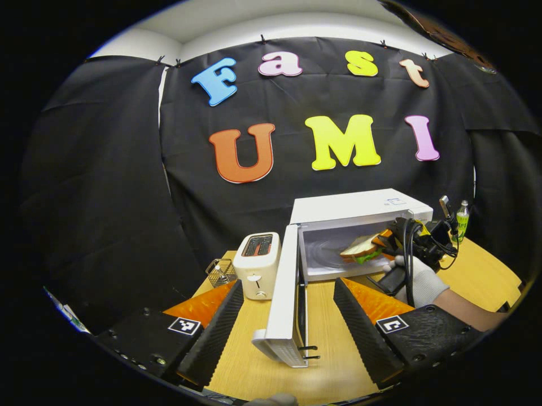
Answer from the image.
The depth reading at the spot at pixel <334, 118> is 28 inches.
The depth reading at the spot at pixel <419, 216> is 13 inches.
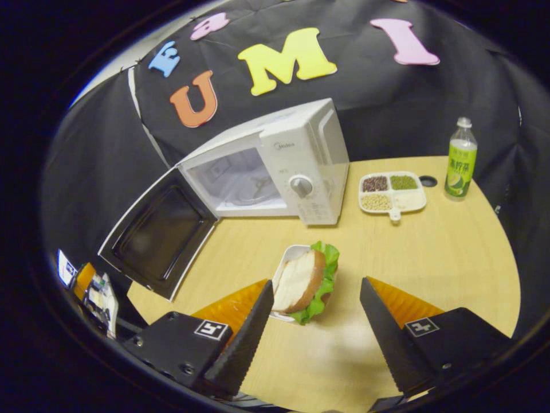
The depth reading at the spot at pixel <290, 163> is 12 inches.
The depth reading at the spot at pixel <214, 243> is 20 inches.
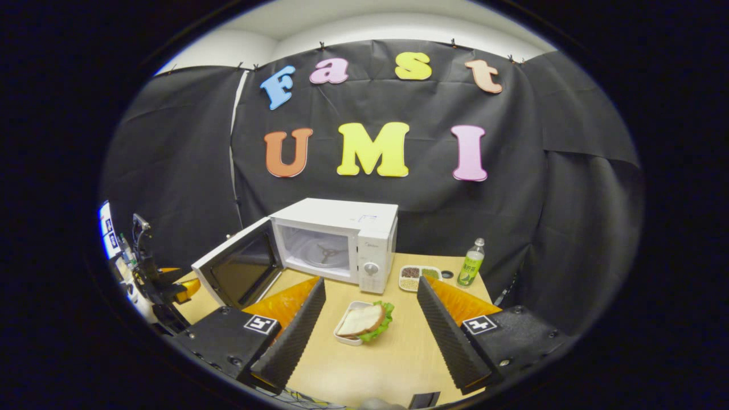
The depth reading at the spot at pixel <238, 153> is 40 inches.
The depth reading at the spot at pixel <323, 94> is 32 inches.
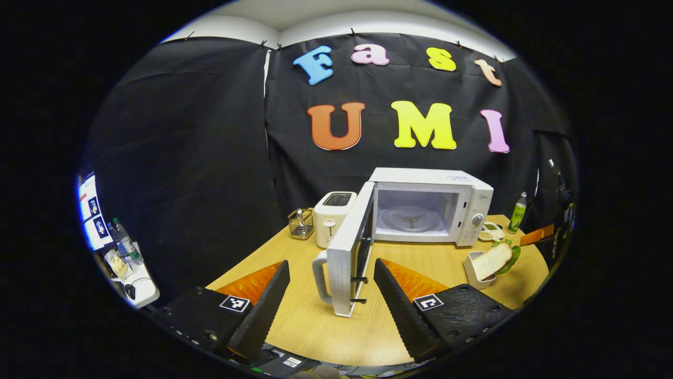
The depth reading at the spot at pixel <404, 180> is 17 inches.
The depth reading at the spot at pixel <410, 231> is 20 inches.
